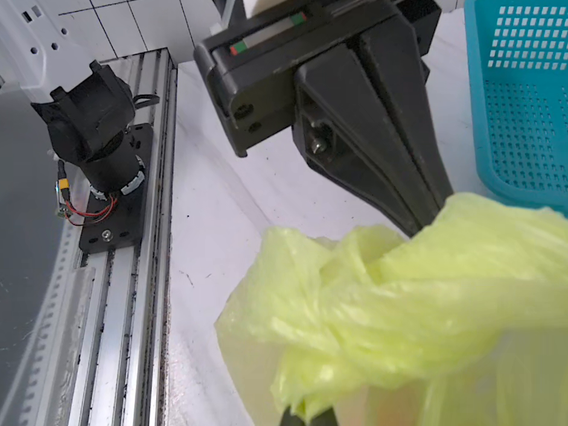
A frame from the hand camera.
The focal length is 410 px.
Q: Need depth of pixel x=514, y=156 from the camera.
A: around 48cm
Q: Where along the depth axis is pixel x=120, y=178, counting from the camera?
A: around 50cm
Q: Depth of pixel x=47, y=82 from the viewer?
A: around 39cm
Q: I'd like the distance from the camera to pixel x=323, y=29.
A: around 14cm
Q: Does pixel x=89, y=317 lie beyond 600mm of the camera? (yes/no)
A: no
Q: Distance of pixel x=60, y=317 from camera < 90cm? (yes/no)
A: yes
